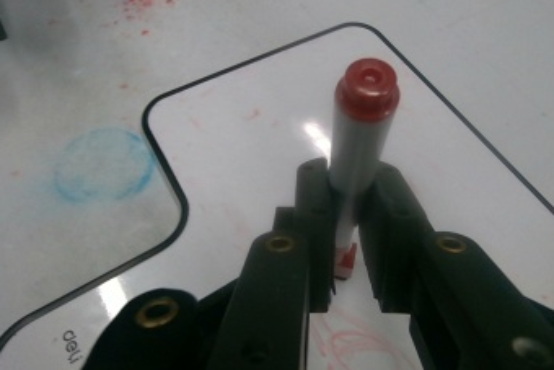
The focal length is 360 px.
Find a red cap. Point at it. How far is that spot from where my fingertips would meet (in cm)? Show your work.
Where the fingertips would meet: pixel (343, 199), depth ≈ 11.2 cm
Red cap: pixel (367, 92), depth ≈ 6.7 cm
Ahead = object depth - fingertip depth = 6.7 - 11.2 = -4.5 cm
Right of the fingertips ≈ 0.1 cm
Down from the fingertips ≈ -2.3 cm
Total distance = sqrt(ahead^2 + right^2 + down^2) = sqrt((-4.5)^2 + 0.1^2 + (-2.3)^2) = 5.1 cm
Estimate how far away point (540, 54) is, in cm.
24.7
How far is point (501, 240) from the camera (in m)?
0.18
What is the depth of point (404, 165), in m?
0.19
